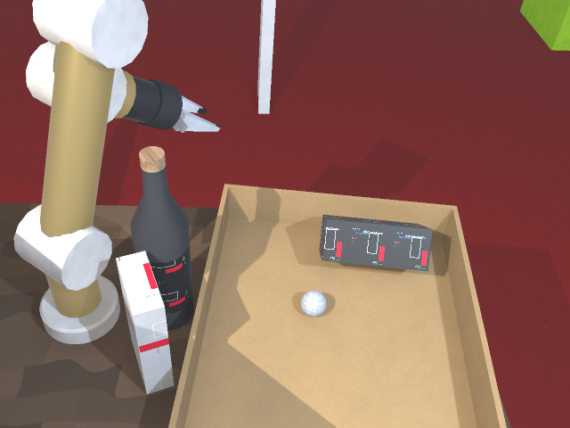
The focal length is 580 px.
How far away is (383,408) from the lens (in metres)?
0.787

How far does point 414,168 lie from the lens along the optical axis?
7.716 feet

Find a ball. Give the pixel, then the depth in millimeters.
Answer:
[313, 303], 866 millimeters

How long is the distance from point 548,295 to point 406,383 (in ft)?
4.199

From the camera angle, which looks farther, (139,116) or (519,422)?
(519,422)

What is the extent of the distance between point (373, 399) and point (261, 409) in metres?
0.155

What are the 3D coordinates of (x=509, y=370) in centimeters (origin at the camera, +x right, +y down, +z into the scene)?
(64.3, 44.8, 168.1)

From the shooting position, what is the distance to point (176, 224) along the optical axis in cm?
73.6

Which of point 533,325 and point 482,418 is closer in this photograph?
point 482,418

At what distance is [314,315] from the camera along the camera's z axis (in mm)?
874

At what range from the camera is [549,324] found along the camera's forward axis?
1816mm

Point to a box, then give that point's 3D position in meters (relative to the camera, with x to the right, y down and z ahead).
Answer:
[146,321], at (-0.164, 0.127, 0.676)

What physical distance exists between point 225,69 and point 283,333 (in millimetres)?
2193

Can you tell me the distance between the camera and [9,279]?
905 millimetres

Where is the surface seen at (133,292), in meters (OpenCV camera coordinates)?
(-0.182, 0.094, 0.682)

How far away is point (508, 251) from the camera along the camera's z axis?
2038mm

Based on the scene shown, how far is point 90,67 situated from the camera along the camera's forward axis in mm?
638

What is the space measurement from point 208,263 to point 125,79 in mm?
291

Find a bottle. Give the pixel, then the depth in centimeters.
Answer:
[164,239], 73.1 centimeters

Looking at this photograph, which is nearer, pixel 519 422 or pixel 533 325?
pixel 519 422
